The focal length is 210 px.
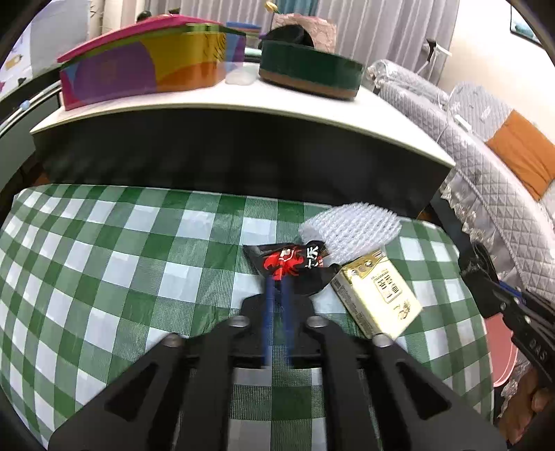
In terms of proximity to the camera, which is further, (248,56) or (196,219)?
(248,56)

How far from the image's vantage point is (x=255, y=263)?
164 millimetres

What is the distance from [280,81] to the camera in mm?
209

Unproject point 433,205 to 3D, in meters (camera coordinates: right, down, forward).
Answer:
(0.684, -0.092, 0.753)

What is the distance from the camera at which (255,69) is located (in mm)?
264

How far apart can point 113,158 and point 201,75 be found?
131 millimetres

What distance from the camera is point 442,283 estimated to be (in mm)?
189

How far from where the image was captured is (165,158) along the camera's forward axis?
185mm

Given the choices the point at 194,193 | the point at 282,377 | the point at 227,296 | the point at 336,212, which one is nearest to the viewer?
the point at 282,377

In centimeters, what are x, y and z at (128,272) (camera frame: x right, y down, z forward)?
(-12.6, 3.9, 14.5)

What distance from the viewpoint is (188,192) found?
210 mm

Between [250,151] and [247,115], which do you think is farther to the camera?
[250,151]

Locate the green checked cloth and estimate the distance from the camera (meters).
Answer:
(121, 260), 0.150 meters

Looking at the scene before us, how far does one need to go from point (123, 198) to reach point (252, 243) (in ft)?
0.51

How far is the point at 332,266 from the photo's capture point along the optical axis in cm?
15.5

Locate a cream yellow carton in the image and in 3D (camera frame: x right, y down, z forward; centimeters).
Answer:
[378, 298], at (7.6, 5.4, 14.2)

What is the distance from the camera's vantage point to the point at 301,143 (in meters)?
0.18

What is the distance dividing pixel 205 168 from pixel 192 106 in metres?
0.06

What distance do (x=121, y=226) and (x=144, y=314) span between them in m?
0.10

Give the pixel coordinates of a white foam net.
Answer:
(350, 229)
